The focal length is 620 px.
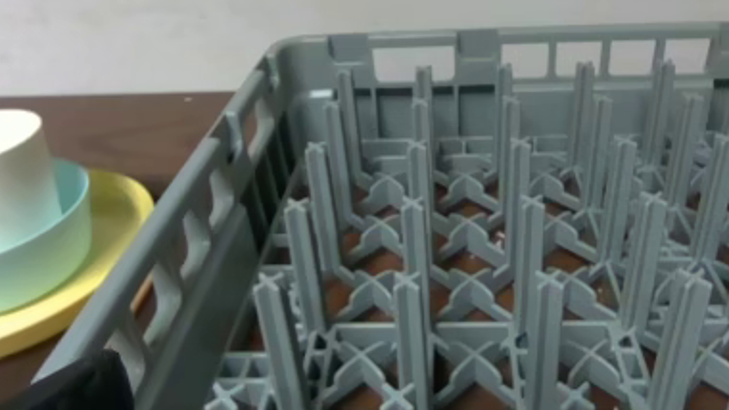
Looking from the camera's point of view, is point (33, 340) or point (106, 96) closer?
point (33, 340)

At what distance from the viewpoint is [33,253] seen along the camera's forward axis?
0.36 m

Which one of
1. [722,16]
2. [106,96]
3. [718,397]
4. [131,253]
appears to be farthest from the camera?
[106,96]

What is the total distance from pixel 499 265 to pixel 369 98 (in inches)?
6.94

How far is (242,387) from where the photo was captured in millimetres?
302

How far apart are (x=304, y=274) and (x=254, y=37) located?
0.37 m

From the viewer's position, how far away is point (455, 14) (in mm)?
570

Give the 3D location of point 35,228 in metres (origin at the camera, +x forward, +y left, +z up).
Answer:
(0.389, 0.194, -0.014)

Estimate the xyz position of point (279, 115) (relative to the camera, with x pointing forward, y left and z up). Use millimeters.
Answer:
(444, 59, 63)

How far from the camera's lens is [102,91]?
0.68 meters

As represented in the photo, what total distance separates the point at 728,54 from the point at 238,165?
350mm

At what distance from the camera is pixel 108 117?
61.3 cm

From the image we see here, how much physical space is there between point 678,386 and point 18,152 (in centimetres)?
35.4

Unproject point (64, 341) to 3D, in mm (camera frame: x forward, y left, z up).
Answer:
(215, 98, -45)

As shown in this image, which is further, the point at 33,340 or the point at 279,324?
the point at 33,340

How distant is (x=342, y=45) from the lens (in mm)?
461

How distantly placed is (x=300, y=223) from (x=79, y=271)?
0.18 meters

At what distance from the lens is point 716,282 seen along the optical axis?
320 millimetres

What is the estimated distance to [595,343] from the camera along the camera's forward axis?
0.30 metres

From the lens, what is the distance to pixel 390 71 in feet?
1.75

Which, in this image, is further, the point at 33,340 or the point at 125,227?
the point at 125,227

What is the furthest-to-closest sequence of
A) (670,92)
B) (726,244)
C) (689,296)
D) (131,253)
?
(670,92) → (726,244) → (131,253) → (689,296)

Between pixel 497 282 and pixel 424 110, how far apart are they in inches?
5.55
